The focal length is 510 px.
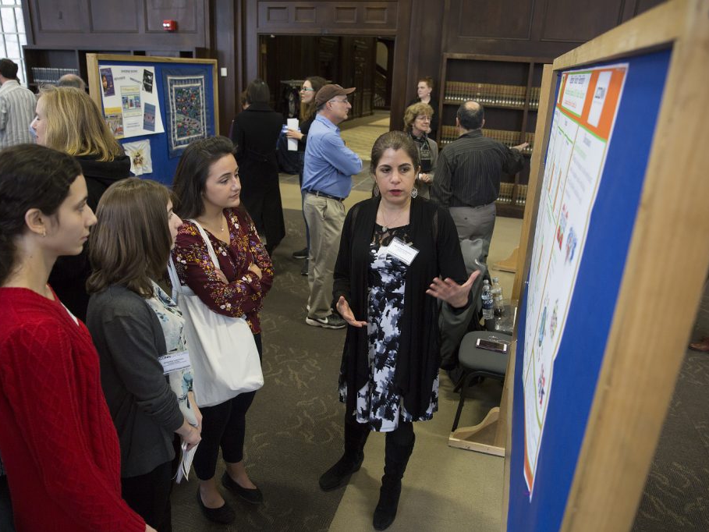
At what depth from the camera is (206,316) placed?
1.81 meters

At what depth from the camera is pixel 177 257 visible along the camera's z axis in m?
1.75

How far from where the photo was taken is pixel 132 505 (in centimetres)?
159

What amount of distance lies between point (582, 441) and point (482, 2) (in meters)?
7.31

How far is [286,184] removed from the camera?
850 cm

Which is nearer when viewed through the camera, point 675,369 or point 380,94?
point 675,369

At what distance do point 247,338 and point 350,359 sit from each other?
0.43 m

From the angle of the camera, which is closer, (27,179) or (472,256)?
(27,179)

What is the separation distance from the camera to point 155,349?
1.43 meters

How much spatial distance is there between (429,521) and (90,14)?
936cm

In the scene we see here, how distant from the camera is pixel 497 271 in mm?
5193

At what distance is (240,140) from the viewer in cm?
445

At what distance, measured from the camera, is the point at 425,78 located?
23.1 feet

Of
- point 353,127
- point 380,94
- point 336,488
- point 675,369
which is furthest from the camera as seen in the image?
point 380,94

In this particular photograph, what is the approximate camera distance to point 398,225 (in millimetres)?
1918

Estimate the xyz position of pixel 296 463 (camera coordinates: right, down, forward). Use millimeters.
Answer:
(-287, 979, 2515)

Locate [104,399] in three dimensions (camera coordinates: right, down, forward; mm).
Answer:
(-596, 318, 1193)

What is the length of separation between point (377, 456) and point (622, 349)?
2.35 metres

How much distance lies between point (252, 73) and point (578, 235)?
830 centimetres

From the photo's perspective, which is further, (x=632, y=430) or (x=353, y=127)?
(x=353, y=127)

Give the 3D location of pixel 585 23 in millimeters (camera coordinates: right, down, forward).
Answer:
(2920, -3079, 6556)

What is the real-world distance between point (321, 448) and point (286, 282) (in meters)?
2.21

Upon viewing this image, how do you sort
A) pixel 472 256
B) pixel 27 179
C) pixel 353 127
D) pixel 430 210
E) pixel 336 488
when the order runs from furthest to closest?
pixel 353 127, pixel 472 256, pixel 336 488, pixel 430 210, pixel 27 179
